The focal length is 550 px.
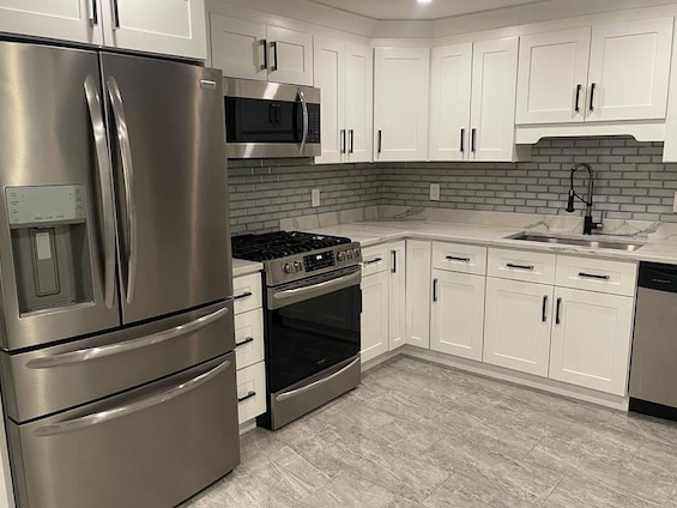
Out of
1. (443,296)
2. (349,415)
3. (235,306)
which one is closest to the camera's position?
(235,306)

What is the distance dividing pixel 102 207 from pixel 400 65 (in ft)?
8.50

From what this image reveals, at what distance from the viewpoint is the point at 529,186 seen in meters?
3.89

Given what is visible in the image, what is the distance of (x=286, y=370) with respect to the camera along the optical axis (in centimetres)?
293

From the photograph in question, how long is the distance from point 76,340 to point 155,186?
61 cm

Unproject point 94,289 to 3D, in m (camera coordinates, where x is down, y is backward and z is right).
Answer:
(0.12, -1.90, -0.84)

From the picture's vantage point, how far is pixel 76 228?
73.7 inches

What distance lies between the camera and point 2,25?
1701 mm

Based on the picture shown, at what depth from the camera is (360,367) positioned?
347cm

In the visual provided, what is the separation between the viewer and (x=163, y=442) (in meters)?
2.18

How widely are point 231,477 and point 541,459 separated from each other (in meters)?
1.48

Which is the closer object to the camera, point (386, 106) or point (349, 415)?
point (349, 415)

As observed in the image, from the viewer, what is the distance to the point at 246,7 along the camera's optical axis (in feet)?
9.60

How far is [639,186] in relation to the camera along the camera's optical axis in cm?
345

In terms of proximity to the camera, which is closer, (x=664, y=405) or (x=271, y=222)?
(x=664, y=405)

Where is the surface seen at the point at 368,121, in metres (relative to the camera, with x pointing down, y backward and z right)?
(-0.91, -3.83, 0.21)

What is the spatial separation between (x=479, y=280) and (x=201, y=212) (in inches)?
78.1

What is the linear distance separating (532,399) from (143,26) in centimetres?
286

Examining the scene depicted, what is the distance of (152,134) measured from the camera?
2005mm

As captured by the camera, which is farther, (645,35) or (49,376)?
(645,35)

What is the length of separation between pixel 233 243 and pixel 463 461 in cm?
169

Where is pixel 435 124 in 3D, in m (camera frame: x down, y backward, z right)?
(-0.91, -3.90, 0.68)

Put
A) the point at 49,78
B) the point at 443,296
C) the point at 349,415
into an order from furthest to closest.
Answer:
the point at 443,296, the point at 349,415, the point at 49,78
